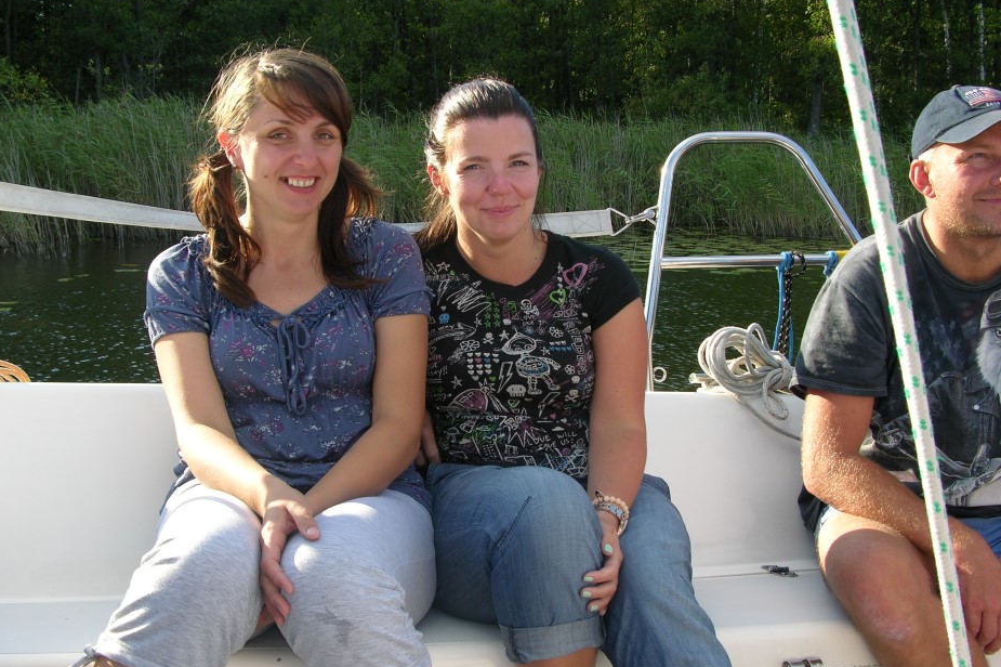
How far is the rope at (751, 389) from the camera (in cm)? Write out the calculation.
Edges: (690, 375), (800, 435)
Actual span ≈ 22.1 cm
Span in the image = √((800 − 690)² + (435 − 375)²) = 125 px
Focal length ≈ 1120 px
Distance = focal length × actual span ÷ span in the image = 1120 × 22.1 ÷ 125 = 198.0 cm
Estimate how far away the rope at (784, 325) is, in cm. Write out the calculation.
Edges: (794, 251), (779, 352)
Actual span ≈ 19.4 cm
Span in the image = √((794 − 779)² + (352 − 251)²) = 102 px
Distance = focal length × actual span ÷ span in the image = 1120 × 19.4 ÷ 102 = 213.0 cm
